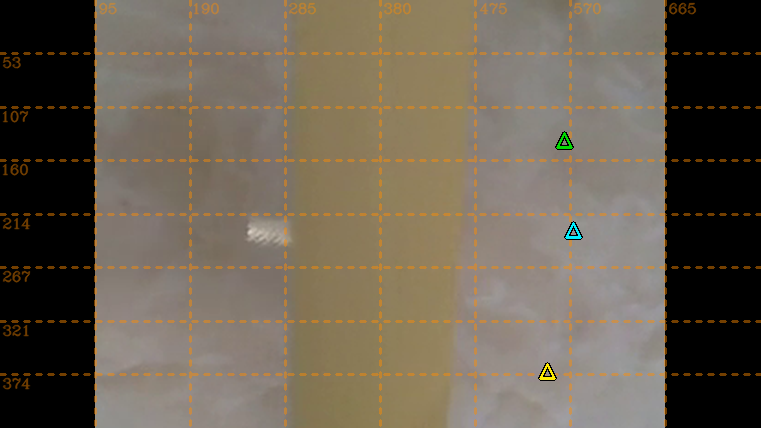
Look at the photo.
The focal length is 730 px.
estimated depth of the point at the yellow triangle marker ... 21.9 centimeters
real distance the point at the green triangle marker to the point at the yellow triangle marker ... 7.0 centimeters
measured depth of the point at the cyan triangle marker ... 21.9 centimeters
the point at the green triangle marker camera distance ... 21.4 centimeters
